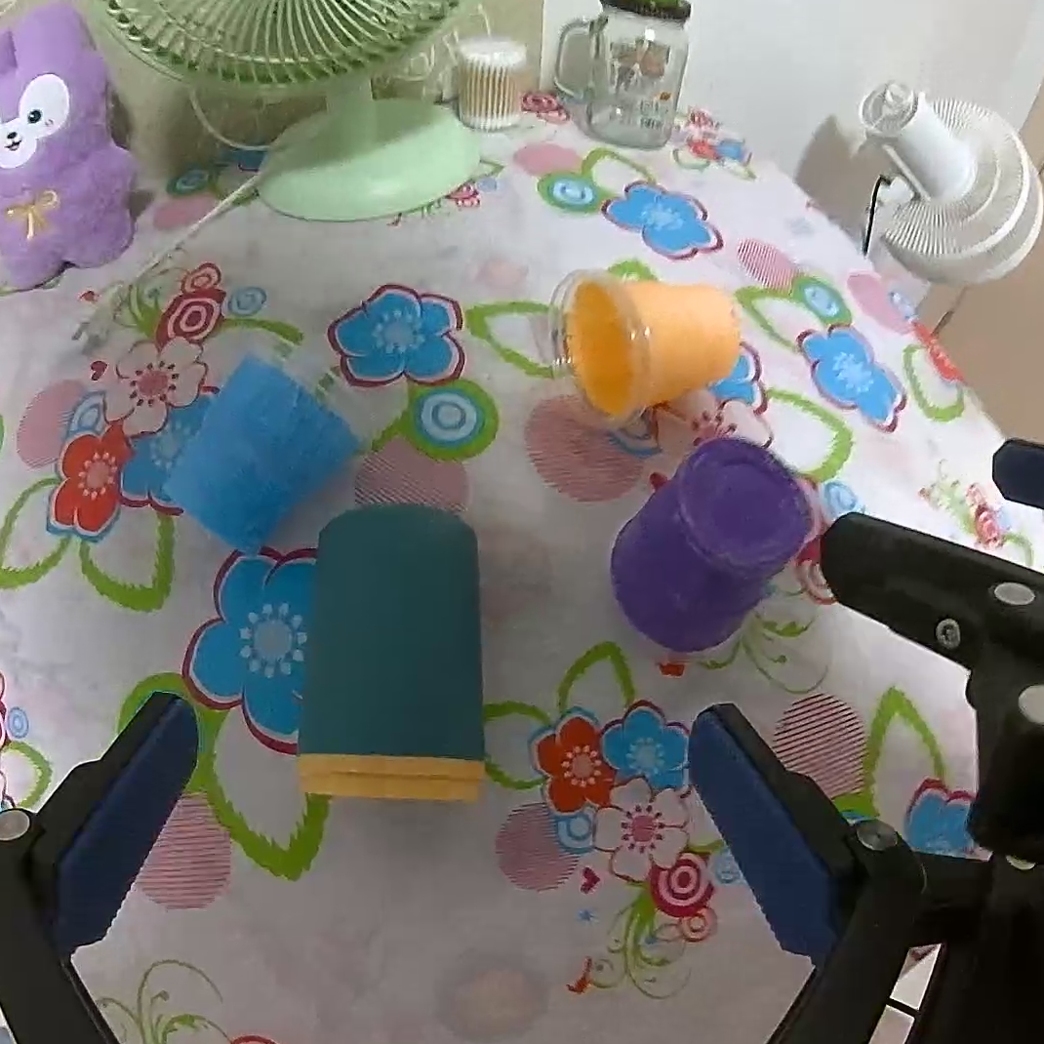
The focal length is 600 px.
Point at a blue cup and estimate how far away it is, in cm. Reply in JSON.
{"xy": [261, 465], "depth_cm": 23.3}
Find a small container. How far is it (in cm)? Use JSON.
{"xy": [490, 85], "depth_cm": 39.1}
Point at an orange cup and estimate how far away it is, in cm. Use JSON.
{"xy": [651, 343], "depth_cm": 24.0}
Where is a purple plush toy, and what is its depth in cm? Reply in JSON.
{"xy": [44, 151], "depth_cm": 28.9}
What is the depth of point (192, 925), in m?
0.201
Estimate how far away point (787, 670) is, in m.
0.237
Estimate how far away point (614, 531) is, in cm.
27.1
